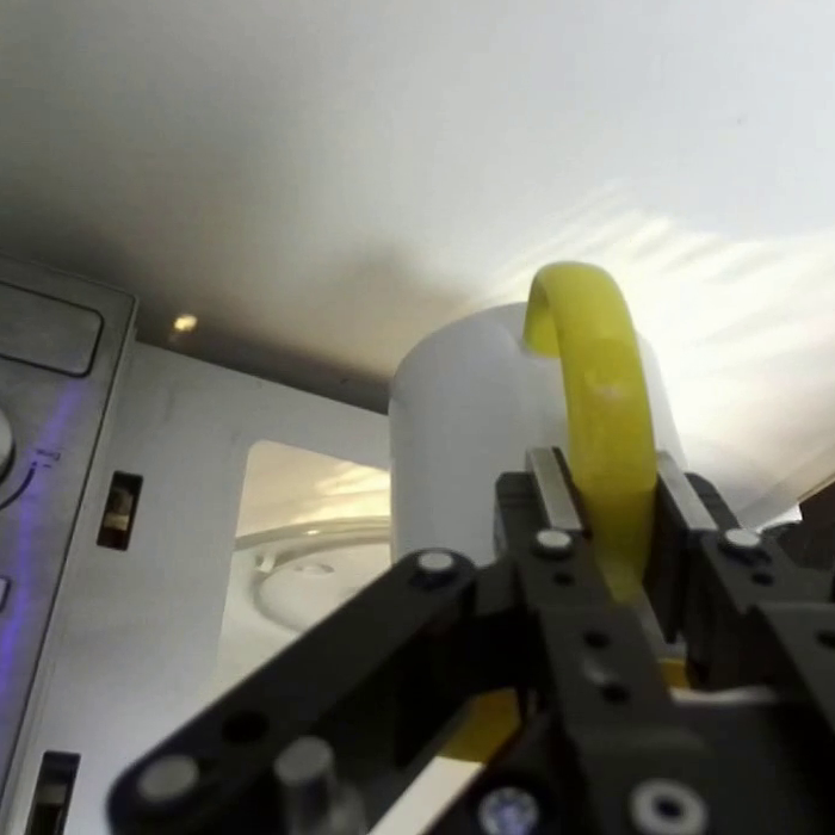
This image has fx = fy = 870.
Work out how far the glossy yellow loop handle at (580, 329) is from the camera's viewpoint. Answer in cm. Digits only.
17.1
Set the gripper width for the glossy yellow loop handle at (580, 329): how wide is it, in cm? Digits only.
1.6
